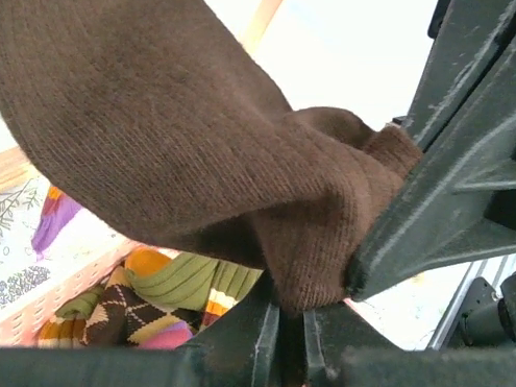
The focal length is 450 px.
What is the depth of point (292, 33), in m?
0.753
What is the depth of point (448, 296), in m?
0.608
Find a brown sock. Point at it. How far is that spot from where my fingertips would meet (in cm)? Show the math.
Where the fingertips would meet: at (294, 264), depth ≈ 14.9 cm
Brown sock: at (156, 125), depth ≈ 9.2 cm
Ahead = object depth − fingertip depth = 9.2 − 14.9 = -5.7 cm
Right of the fingertips ≈ -2.8 cm
Down from the fingertips ≈ -3.6 cm
Distance = √(ahead² + right² + down²) = √((-5.7)² + (-2.8)² + (-3.6)²) = 7.3 cm
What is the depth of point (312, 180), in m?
0.094
